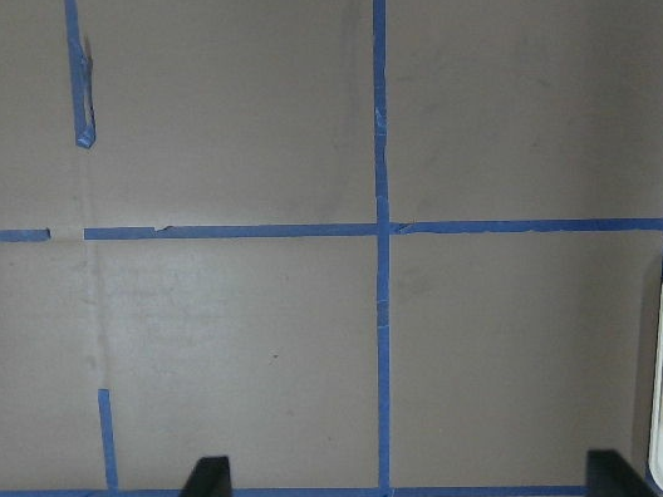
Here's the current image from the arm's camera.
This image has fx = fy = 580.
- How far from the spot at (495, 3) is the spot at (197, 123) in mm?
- ~253 millimeters
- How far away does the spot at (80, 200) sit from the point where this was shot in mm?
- ~494 millimeters
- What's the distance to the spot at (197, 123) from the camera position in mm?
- ~479 millimeters
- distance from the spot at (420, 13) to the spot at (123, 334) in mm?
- ~362 millimeters
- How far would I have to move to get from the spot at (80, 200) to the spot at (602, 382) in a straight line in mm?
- ~467 millimeters
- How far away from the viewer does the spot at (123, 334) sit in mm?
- ~511 millimeters
